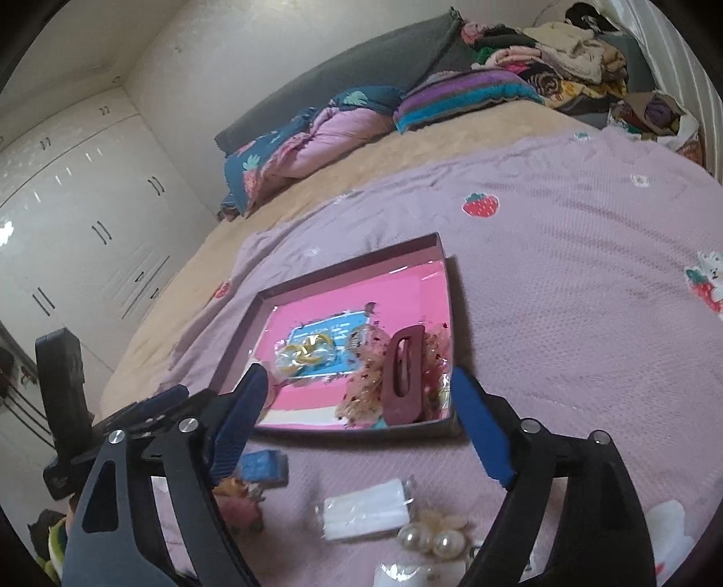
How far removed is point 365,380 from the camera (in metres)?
0.227

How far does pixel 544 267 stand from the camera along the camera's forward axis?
9.42 inches

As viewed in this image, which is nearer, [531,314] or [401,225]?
[531,314]

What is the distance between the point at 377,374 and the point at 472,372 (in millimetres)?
81

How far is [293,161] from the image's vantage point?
46.27 inches

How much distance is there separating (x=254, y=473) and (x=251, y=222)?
1122 mm

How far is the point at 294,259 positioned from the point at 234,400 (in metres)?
0.465

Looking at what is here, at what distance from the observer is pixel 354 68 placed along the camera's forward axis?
4.705 ft

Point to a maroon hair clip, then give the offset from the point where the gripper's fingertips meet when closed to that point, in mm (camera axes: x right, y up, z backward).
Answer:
(402, 375), offset (34, -26, -84)

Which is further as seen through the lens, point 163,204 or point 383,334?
point 163,204

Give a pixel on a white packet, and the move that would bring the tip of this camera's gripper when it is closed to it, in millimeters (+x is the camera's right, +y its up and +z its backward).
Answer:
(366, 508), offset (5, -120, -32)

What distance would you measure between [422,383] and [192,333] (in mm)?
512

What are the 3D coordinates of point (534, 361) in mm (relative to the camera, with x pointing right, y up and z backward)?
(141, -52, -187)

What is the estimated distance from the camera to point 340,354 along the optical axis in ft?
0.994

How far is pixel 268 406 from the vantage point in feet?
0.969

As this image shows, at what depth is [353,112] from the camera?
3.504ft

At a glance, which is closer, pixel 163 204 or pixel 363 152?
pixel 363 152

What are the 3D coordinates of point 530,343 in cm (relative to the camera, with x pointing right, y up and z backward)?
(14.4, -3.9, -19.9)

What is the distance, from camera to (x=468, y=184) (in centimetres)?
43.1
